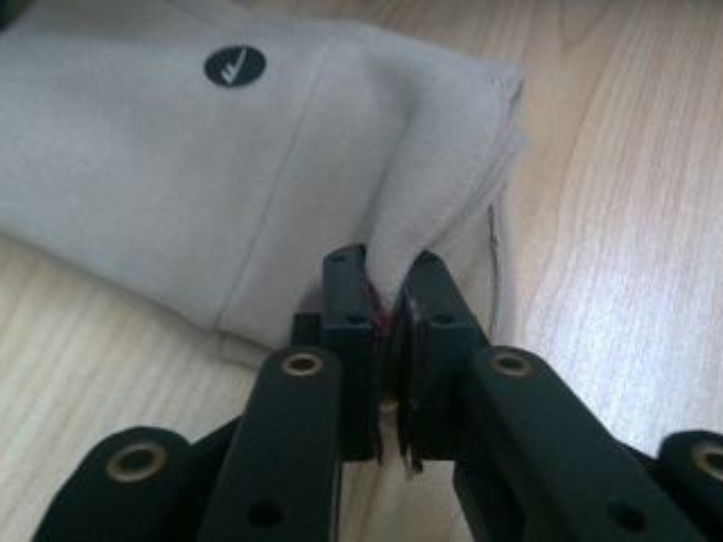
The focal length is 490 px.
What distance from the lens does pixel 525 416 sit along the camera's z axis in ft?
0.204

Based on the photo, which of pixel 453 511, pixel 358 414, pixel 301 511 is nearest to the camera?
pixel 301 511

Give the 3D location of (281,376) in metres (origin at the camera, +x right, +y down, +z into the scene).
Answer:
(-0.011, 0.015, 0.069)

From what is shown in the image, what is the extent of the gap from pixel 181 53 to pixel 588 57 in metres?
0.120

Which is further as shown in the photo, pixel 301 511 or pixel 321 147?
pixel 321 147

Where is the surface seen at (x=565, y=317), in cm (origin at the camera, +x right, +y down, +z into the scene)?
(4.8, 1.1, 11.8)

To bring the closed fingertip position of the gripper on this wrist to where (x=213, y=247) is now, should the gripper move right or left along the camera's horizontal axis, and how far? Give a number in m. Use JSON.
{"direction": "left", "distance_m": 0.037}

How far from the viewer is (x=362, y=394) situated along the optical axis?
0.259 feet

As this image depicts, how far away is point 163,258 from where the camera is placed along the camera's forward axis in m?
0.110

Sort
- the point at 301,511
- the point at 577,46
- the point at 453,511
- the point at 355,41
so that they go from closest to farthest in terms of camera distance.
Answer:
the point at 301,511 → the point at 453,511 → the point at 355,41 → the point at 577,46

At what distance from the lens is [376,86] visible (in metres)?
0.124

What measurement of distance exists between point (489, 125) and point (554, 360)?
0.055 meters

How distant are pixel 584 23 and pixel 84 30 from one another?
152 millimetres

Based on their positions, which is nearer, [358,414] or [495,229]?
[358,414]

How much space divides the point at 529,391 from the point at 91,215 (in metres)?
0.105

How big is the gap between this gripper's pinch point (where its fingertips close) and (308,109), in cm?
5.1

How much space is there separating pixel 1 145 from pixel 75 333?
54 millimetres

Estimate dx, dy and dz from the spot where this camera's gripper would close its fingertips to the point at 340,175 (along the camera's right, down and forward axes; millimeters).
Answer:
(-8, -30, 2)

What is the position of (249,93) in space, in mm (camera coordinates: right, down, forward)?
(-29, -47, 127)

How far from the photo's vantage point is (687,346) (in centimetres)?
11.4

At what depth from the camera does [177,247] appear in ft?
0.363

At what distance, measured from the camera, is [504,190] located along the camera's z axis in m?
0.128

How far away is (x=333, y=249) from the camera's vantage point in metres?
0.110

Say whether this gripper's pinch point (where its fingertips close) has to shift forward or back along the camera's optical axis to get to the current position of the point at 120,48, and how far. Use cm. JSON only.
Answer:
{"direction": "forward", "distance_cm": 2.1}

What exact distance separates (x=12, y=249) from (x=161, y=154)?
0.052 metres

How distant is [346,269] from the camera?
0.095 meters

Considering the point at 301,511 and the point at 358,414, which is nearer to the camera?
the point at 301,511
